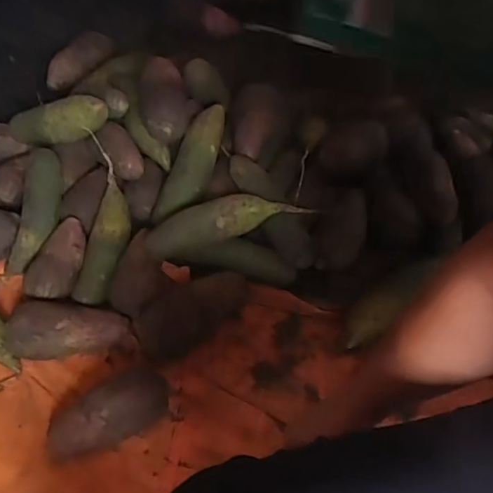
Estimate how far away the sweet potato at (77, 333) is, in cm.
71.8
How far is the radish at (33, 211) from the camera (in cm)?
77.6
